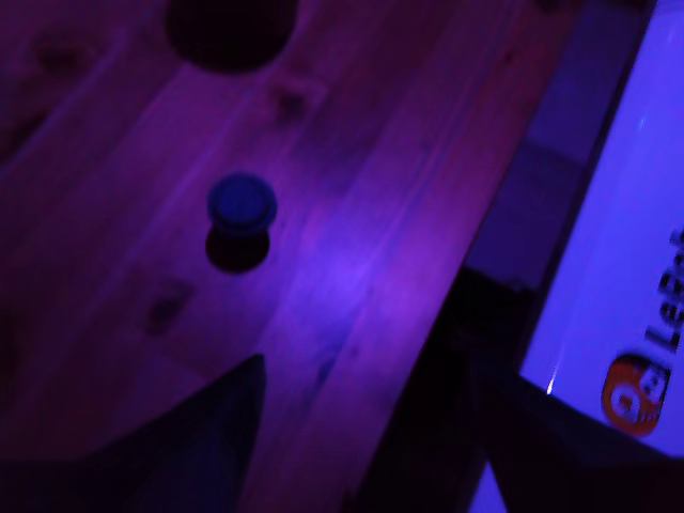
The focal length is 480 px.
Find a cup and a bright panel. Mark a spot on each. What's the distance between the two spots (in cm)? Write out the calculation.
Cup: pixel (230, 32), depth ≈ 32.9 cm
Bright panel: pixel (620, 268), depth ≈ 30.8 cm
Offset across the image ≈ 29.9 cm
Depth offset = 32.9 - 30.8 = 2.1 cm
Straight-line distance = √(offset across the image² + depth offset²) = √(29.9² + 2.1²) = 30.0 cm
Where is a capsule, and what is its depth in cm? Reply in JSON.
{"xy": [243, 204], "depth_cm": 25.4}
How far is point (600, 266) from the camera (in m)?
0.307
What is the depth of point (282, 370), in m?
0.272
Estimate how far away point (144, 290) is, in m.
0.277
